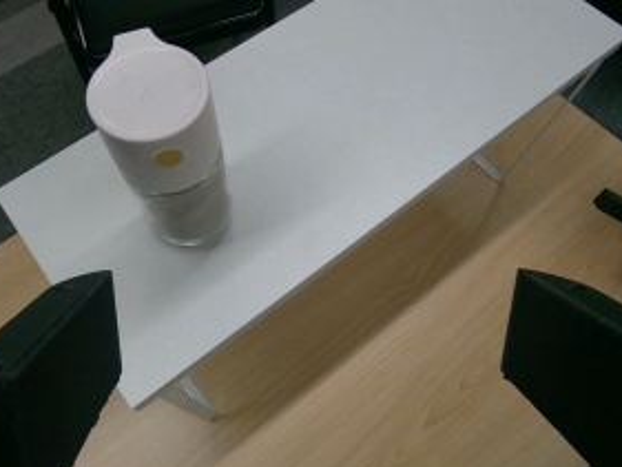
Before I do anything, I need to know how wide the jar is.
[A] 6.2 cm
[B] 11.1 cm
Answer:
[A] 6.2 cm
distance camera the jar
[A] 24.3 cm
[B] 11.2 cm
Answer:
[A] 24.3 cm
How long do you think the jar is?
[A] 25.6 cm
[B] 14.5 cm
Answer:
[B] 14.5 cm
